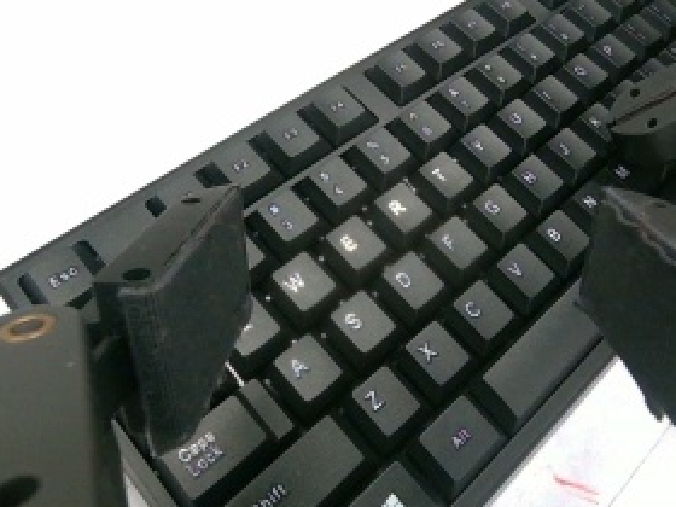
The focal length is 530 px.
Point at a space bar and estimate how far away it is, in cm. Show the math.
Location: (525, 375)
Opposite edges: (522, 338), (564, 378)
Apparent size = sqrt((564 - 522)^2 + (378 - 338)^2) = 58 px
Real size: about 1.6 cm
Depth = focal length * real size / apparent size = 530 * 1.6 / 58 = 14.6 cm
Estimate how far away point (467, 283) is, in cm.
15.5
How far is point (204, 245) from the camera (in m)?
0.09
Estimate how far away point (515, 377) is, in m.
0.14
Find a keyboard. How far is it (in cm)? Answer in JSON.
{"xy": [421, 353], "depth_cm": 13.8}
